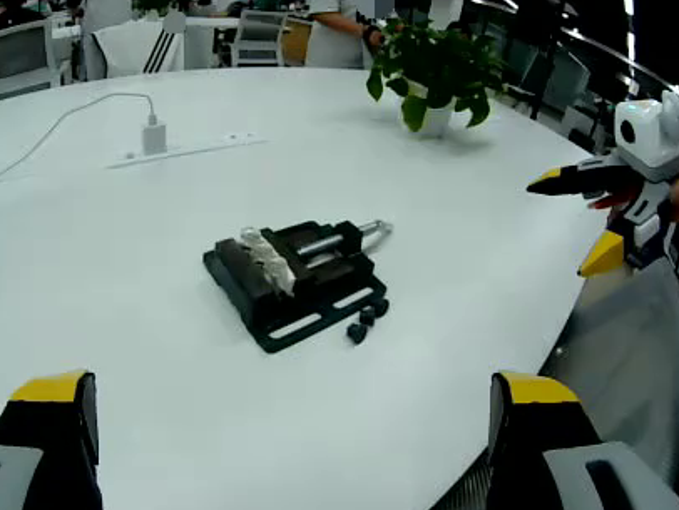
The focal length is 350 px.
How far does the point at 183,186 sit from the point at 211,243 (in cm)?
12.9

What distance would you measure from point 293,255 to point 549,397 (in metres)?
0.260

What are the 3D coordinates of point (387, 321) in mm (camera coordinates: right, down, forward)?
(47, 65, 342)

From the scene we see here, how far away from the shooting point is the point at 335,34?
1.447 meters

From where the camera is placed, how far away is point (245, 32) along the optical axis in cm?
251.3

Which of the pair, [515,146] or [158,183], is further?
[515,146]

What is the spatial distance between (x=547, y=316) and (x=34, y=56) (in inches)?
86.08

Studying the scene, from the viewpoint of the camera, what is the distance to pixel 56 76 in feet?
3.939

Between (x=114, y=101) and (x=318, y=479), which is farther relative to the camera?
(x=114, y=101)

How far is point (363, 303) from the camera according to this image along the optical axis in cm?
34.6

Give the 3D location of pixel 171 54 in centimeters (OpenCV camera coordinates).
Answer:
(-54.0, -66.7, 94.2)

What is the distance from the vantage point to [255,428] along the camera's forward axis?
0.753 feet

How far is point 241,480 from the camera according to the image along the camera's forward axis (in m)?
0.197

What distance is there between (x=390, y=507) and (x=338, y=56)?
5.677 ft

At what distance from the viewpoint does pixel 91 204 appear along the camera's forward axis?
36.6cm

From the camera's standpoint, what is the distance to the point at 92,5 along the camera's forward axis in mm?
1339

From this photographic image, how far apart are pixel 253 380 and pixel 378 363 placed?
10.9cm

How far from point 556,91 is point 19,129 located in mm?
5909

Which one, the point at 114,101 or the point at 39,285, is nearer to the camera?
the point at 39,285

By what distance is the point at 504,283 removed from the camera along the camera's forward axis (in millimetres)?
435

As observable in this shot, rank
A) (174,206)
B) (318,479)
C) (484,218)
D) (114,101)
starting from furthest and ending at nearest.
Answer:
(114,101), (484,218), (174,206), (318,479)

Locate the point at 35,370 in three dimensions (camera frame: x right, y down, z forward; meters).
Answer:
(-0.237, 0.101, 0.196)

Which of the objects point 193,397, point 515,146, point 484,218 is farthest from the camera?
point 515,146
